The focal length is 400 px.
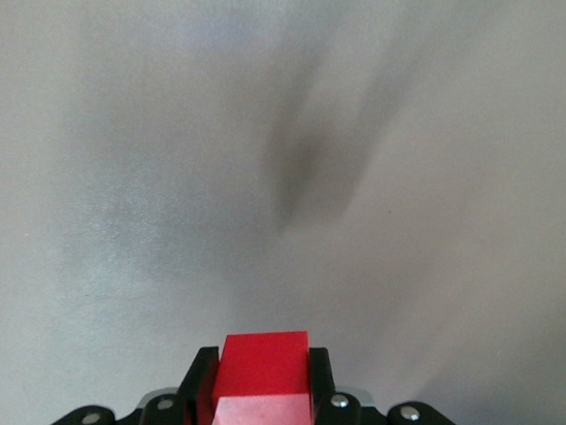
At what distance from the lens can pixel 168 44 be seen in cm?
18.5

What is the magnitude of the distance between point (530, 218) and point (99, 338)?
0.946 feet

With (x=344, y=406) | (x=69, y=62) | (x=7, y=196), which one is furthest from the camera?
(x=7, y=196)

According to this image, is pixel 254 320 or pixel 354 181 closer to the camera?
pixel 354 181

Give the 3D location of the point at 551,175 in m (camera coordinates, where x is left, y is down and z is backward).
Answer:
(-0.163, -0.022, -0.239)

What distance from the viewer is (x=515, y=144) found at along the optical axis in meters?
0.227

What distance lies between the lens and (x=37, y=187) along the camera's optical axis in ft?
0.682

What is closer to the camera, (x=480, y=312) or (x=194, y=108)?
(x=194, y=108)

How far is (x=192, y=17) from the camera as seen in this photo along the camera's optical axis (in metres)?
0.181

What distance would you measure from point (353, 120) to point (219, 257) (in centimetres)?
11.0

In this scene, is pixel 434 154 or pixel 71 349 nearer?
pixel 434 154

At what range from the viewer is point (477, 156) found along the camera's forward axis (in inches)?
8.97

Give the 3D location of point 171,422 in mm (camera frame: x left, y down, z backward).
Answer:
(30, 56, -105)

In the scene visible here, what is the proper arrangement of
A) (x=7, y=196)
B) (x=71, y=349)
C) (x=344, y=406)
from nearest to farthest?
(x=344, y=406) < (x=7, y=196) < (x=71, y=349)

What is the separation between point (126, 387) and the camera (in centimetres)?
27.9

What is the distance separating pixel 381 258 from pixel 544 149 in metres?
0.114

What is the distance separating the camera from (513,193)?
0.242 m

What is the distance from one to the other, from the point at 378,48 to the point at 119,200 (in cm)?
15.6

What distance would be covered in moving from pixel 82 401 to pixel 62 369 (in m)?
0.034

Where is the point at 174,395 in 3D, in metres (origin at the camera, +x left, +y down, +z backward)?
(0.033, 0.055, -0.119)

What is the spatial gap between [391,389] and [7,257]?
28.2 cm

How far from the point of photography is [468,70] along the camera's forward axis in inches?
8.08

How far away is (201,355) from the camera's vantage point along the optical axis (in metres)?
0.150
